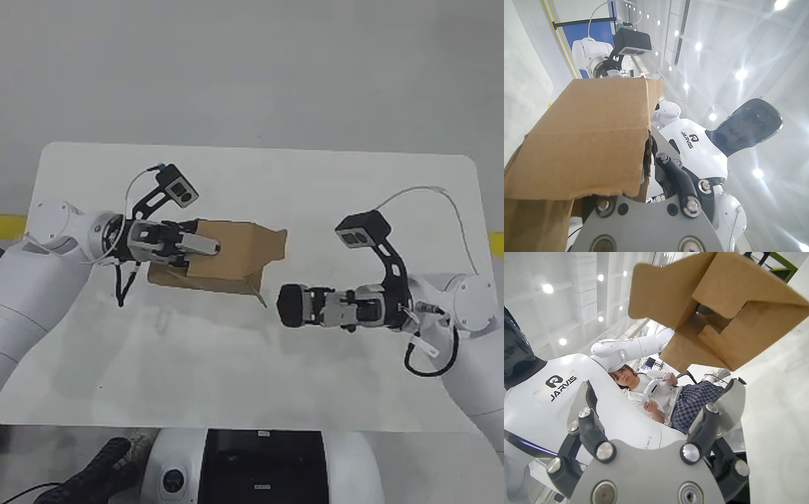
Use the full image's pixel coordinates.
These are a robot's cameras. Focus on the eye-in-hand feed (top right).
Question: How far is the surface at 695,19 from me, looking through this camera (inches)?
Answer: 146.8 in

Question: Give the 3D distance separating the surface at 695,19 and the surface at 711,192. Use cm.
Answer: 526.0 cm

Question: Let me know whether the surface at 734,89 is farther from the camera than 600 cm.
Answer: no

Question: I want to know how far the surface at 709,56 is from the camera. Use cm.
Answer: 373.9 cm

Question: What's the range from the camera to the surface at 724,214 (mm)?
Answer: 334 mm

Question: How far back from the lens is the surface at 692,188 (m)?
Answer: 0.068 m

